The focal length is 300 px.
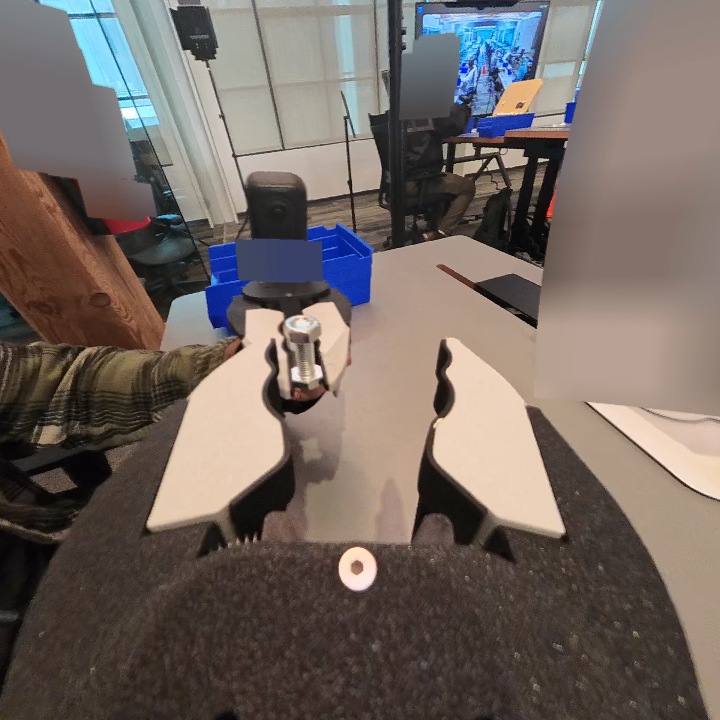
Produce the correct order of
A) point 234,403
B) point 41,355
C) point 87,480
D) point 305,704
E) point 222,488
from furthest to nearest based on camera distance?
point 87,480 → point 41,355 → point 234,403 → point 222,488 → point 305,704

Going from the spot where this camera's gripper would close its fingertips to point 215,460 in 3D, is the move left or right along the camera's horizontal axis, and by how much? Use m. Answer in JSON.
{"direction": "left", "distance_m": 0.034}

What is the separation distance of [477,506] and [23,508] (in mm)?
427

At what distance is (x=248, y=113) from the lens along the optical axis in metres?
4.022

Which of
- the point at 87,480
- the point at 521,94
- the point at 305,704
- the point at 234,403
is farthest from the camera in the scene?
the point at 521,94

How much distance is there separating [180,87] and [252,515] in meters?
5.166

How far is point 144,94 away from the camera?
136.65 inches

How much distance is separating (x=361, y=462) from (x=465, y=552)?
0.277 meters

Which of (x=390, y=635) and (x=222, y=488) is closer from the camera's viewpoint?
(x=390, y=635)

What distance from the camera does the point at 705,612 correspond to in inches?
8.10

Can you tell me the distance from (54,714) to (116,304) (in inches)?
32.21

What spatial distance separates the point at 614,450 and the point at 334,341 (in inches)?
12.29

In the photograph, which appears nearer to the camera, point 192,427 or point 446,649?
point 446,649

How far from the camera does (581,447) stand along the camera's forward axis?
31.0 centimetres

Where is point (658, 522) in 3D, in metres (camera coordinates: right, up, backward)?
(0.248, -0.135, -0.250)

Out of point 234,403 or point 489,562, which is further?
point 234,403

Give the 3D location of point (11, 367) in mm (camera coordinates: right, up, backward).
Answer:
(-371, -8, -321)

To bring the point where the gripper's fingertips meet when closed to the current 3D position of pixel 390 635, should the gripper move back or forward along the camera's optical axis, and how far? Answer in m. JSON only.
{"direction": "back", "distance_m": 0.101}

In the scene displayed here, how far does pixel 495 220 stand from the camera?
2.476 metres

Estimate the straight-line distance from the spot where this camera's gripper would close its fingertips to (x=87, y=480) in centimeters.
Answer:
57.8

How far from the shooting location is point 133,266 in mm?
2025

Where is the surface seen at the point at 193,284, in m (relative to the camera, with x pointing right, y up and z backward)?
(-1.380, 0.622, -2.500)

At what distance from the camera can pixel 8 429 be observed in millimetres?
319

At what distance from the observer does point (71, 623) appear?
0.046 meters

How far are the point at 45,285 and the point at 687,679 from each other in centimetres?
89.5

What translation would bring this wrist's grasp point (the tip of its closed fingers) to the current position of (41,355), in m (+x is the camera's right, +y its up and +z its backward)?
(-0.362, -0.004, -0.200)

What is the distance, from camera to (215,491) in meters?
0.064
